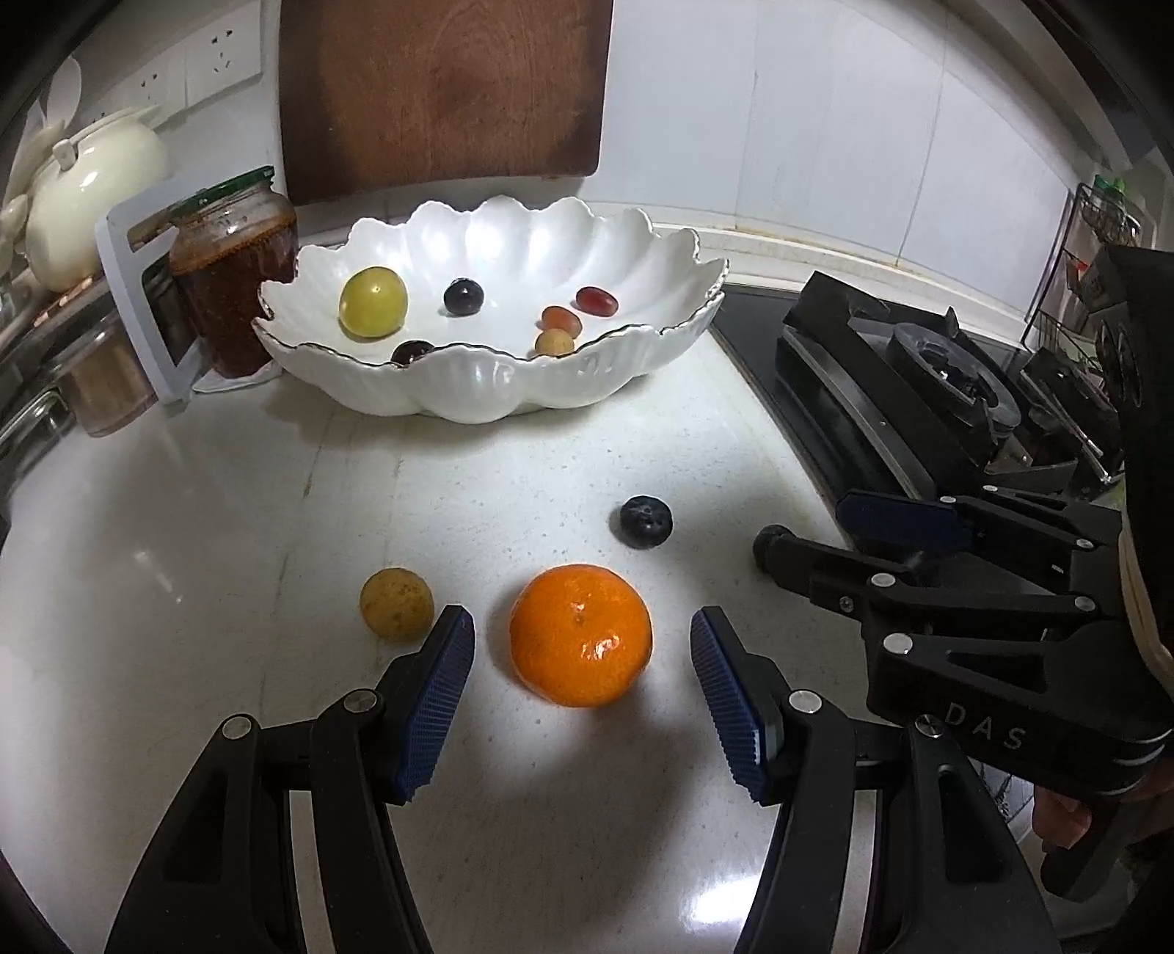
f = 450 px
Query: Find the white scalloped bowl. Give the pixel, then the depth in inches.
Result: (470, 390), 6.5 inches
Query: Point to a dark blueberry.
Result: (644, 522)
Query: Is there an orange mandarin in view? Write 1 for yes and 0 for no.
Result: 1
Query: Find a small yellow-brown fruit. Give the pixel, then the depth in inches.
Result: (397, 604), 5.4 inches
